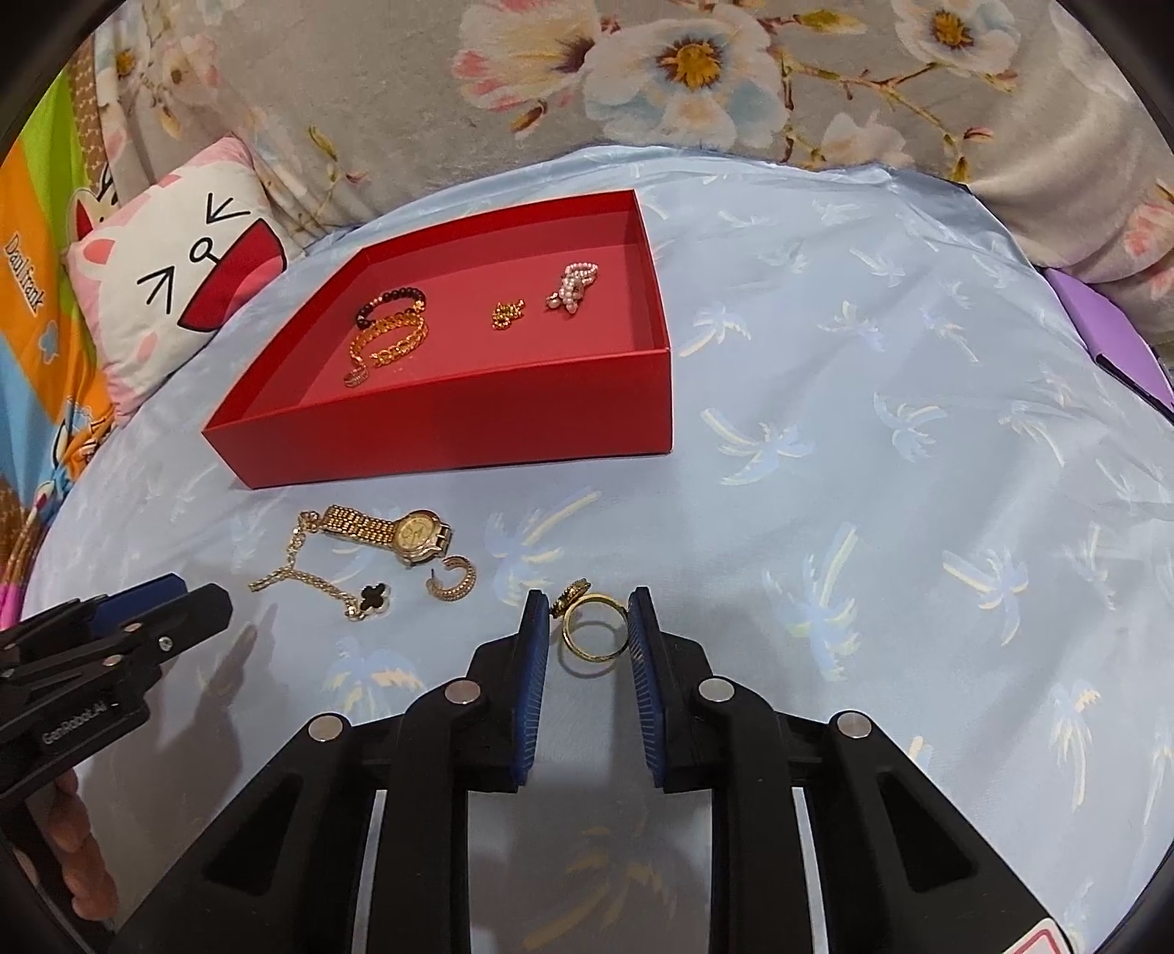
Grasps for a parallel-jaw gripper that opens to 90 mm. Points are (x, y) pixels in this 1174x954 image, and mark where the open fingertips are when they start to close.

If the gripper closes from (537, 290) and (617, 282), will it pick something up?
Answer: Yes

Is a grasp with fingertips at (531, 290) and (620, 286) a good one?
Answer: Yes

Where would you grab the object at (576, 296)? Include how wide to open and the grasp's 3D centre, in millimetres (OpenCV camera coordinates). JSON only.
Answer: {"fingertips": [[547, 288], [601, 287]], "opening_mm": 38, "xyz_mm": [-11, -136, 279]}

